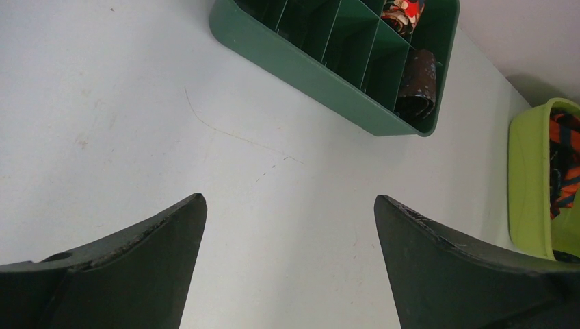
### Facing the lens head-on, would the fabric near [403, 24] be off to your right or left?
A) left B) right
A)

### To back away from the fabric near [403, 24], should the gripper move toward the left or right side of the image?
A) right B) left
B)

